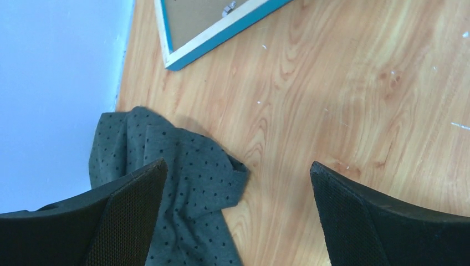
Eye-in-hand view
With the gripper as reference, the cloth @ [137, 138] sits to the left.
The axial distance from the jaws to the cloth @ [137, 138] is 14.6cm.
